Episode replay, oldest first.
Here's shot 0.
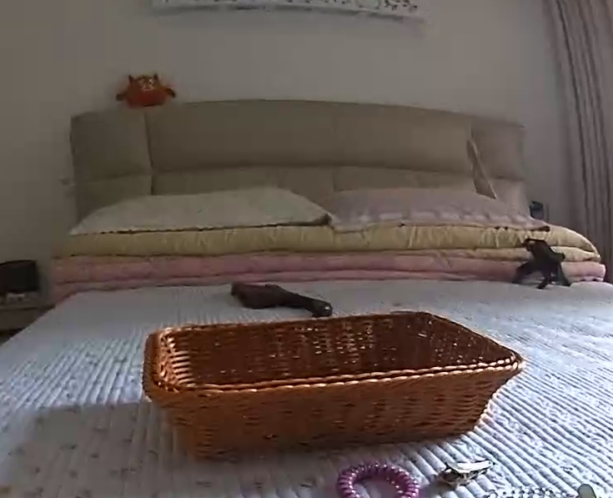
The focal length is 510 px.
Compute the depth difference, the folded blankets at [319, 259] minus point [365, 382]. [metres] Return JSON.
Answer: {"result_m": 1.05}
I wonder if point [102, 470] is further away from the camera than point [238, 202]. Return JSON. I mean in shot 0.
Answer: {"result": false}
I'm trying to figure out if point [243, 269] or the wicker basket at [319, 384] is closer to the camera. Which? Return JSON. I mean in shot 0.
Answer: {"result": "wicker basket at [319, 384]"}
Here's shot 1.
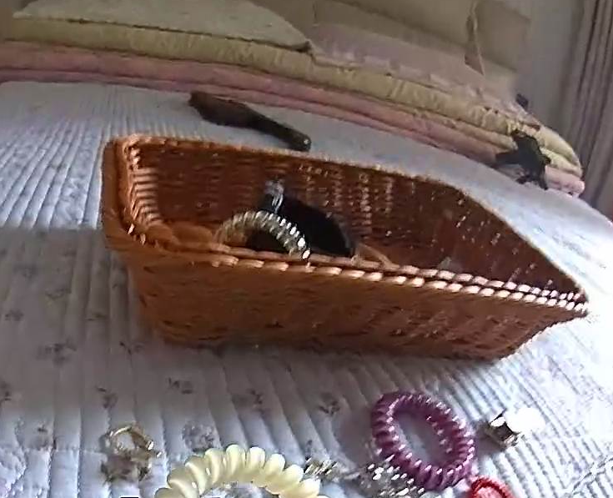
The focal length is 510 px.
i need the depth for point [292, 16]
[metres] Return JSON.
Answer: {"result_m": 1.67}
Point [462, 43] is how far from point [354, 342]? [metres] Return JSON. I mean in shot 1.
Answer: {"result_m": 1.96}
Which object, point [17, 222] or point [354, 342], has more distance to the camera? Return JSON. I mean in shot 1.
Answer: {"result": "point [17, 222]"}
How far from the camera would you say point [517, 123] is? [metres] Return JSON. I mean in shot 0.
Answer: {"result_m": 2.22}
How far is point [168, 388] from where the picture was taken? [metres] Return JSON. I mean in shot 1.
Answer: {"result_m": 0.21}
